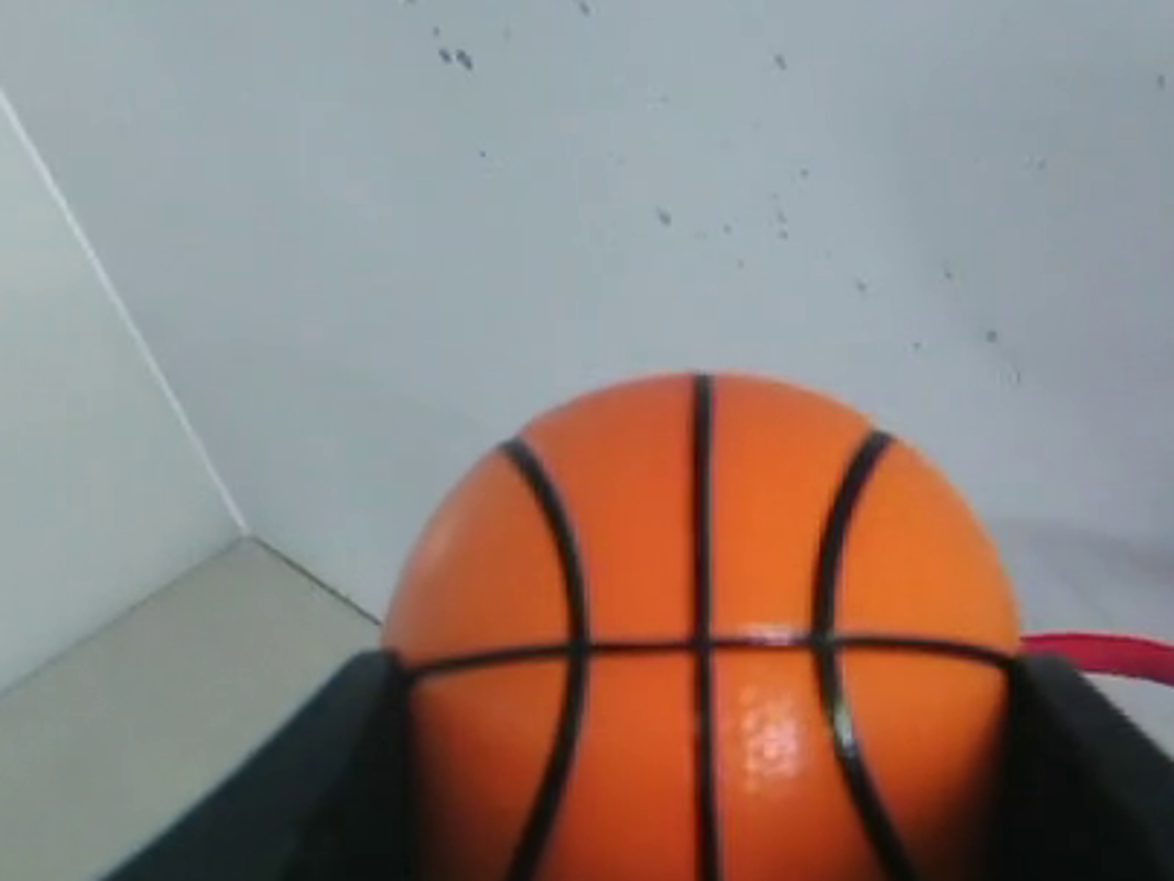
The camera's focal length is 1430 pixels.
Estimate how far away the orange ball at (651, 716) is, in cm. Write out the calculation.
Physical size ≈ 4.5 cm
Opposite edges: (412, 684), (999, 763)
Size in the image = √((999 - 412)² + (763 - 684)²) = 592 px
Depth = focal length · physical size / size in the image = 1430 · 4.5 / 592 = 10.9 cm
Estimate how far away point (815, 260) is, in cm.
27.9
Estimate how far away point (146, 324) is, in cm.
80.6
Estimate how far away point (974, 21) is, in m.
0.216
